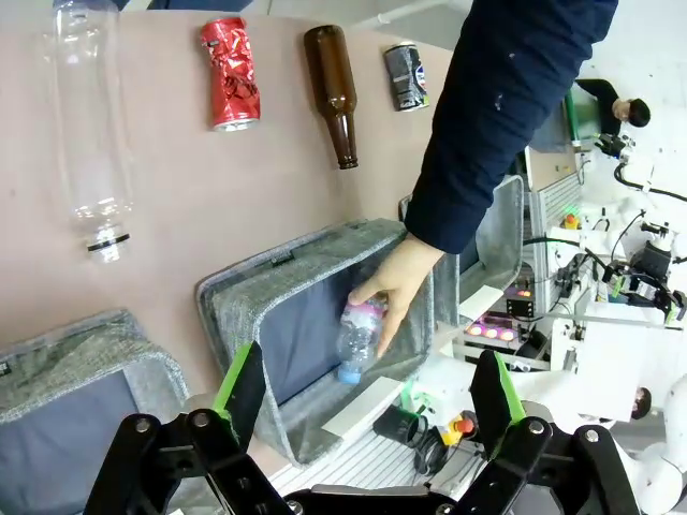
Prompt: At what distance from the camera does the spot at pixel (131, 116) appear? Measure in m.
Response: Approximately 0.332 m

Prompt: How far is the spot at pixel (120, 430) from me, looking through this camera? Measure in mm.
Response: Approximately 87 mm

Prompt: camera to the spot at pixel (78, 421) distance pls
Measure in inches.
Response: Approximately 12.1 in

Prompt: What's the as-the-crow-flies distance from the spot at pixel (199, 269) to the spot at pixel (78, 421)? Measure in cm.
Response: Approximately 21.2 cm

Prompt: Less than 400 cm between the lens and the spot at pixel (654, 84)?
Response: Yes

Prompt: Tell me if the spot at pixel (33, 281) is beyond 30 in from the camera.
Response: No

